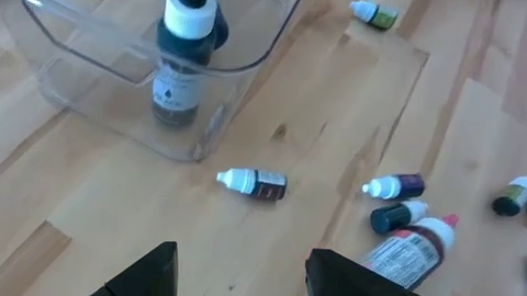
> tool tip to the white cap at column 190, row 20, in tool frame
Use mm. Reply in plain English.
Head 23 millimeters to the left, 80 millimeters up and 115 millimeters forward.
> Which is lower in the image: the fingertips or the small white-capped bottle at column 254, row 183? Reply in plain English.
In the image, the fingertips appear lower than the small white-capped bottle at column 254, row 183.
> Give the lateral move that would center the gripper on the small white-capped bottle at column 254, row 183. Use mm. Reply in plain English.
17 millimeters to the right to line up with the small white-capped bottle at column 254, row 183.
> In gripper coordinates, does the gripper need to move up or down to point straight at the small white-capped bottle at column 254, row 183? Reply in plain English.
For pointing at the small white-capped bottle at column 254, row 183, the required vertical shift in the tool frame is down.
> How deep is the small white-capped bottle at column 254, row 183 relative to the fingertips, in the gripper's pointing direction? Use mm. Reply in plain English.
The small white-capped bottle at column 254, row 183: 141 millimeters.
